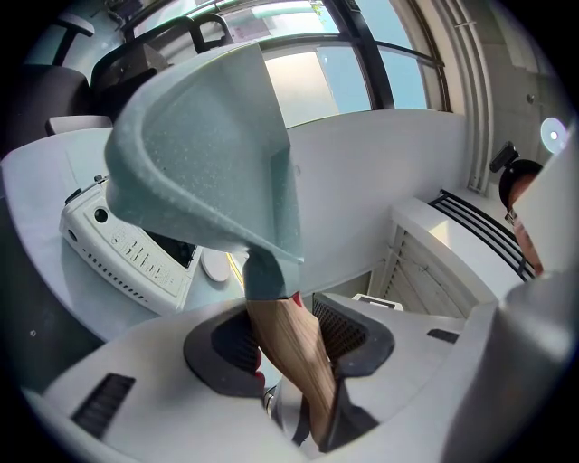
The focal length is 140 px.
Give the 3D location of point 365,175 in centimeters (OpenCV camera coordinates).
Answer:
(80.3, -57.4, 128.2)

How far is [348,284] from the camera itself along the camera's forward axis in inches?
107.37

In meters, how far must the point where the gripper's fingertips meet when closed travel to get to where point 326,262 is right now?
1.89

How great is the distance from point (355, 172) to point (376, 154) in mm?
313

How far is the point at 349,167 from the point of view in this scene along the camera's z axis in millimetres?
1219

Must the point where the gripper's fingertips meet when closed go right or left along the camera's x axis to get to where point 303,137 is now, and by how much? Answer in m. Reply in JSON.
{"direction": "right", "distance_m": 0.114}

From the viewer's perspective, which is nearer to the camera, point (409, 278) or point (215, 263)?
point (215, 263)

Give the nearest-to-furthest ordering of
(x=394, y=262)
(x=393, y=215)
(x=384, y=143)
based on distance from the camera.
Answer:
(x=384, y=143) → (x=393, y=215) → (x=394, y=262)

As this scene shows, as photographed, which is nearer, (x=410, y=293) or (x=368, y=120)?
(x=368, y=120)

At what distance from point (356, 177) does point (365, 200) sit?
0.31 m

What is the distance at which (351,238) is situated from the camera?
171.8cm

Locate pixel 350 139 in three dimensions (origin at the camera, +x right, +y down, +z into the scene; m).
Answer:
(0.573, -0.845, 1.077)

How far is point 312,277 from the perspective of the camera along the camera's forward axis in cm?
200.1

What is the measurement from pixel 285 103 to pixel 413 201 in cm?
195.4

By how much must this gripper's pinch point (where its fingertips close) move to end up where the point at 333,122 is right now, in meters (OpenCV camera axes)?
(0.380, -0.998, 0.875)

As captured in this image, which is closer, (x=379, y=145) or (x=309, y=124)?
(x=309, y=124)

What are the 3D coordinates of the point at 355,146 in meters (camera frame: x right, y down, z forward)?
(0.630, -0.804, 1.110)

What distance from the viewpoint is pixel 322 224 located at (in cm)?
152.6

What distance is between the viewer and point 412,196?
4.939 ft

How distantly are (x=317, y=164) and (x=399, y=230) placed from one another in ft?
5.06

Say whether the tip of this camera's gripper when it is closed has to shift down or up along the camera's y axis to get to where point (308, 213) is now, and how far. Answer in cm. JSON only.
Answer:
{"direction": "up", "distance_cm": 22.4}

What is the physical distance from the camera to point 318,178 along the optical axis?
48.82 inches

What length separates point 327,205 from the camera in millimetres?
1407

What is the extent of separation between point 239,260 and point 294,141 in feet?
3.37

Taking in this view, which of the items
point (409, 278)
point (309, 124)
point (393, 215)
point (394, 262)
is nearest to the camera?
point (309, 124)

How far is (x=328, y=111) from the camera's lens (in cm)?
114.7

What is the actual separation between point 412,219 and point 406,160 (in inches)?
27.87
